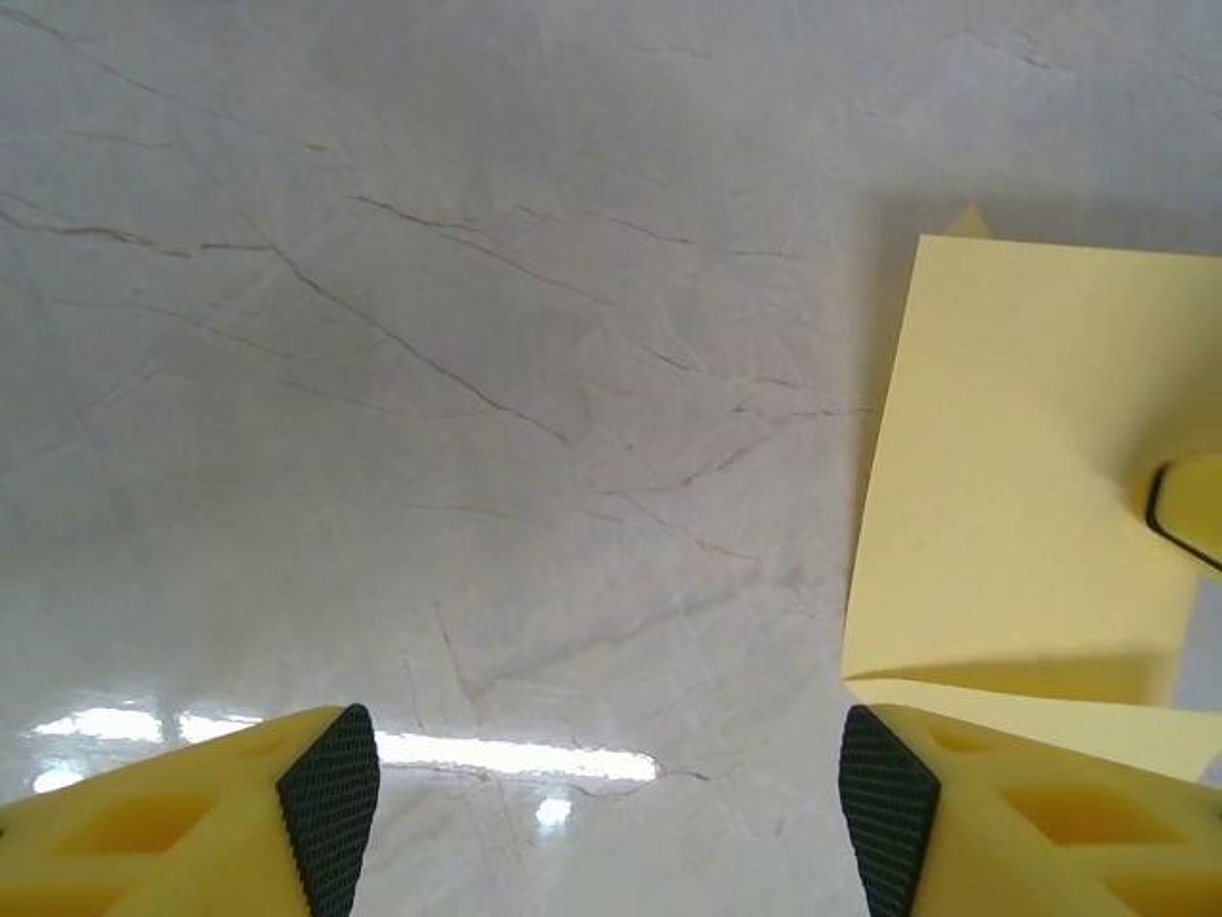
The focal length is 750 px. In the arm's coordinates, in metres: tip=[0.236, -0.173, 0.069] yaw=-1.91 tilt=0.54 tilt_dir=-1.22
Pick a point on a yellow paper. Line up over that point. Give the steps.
Yellow paper: at (1058, 371)
Going straight down, the gripper lands at: (485, 618)
Offset right in the picture: about 0.143 m
Offset up in the picture: about 0.045 m
Picture right, in the arm's axes = (cos(yaw), sin(yaw)) = (cos(-1.91), sin(-1.91)) = (-0.333, -0.943)
Picture up, in the arm's axes = (-sin(yaw), cos(yaw)) = (0.943, -0.333)
Move = offset right * picture right + offset up * picture up = 0.143 * (-0.333, -0.943) + 0.045 * (0.943, -0.333) = (-0.005, -0.150) m
Goal = tip + move = (0.236, -0.173) + (-0.005, -0.150) = (0.231, -0.323) m
Distance to move = sqrt((-0.005)^2 + (-0.150)^2) = 0.150 m
Lined up to begin with (within 0.02 m)? 0.150 >= 0.02, so no
